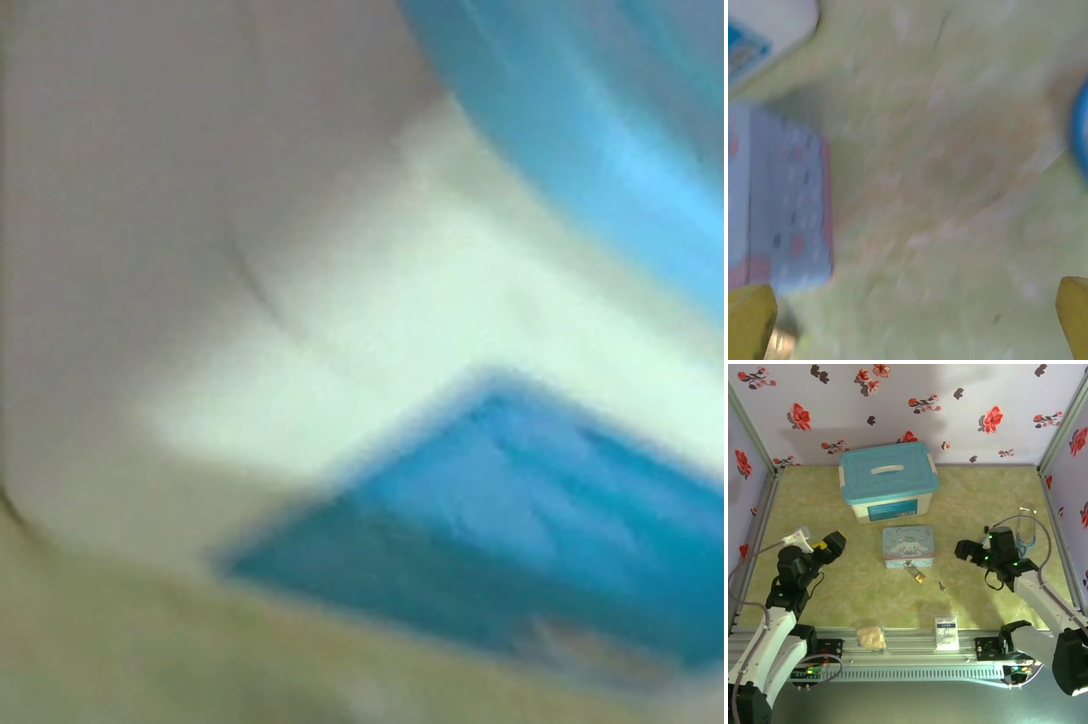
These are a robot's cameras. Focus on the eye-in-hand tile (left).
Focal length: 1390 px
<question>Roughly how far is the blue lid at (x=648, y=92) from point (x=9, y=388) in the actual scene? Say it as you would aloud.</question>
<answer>seventeen centimetres</answer>
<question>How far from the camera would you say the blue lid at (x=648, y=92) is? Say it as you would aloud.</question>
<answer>twenty-two centimetres</answer>
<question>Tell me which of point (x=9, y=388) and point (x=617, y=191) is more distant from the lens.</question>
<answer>point (x=9, y=388)</answer>
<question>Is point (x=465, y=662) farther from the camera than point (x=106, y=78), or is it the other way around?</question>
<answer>point (x=465, y=662)</answer>
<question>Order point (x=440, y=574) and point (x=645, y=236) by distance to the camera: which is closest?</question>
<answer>point (x=645, y=236)</answer>
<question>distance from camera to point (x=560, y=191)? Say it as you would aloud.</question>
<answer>twenty-two centimetres</answer>
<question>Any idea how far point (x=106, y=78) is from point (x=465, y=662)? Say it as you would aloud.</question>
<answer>twenty centimetres</answer>
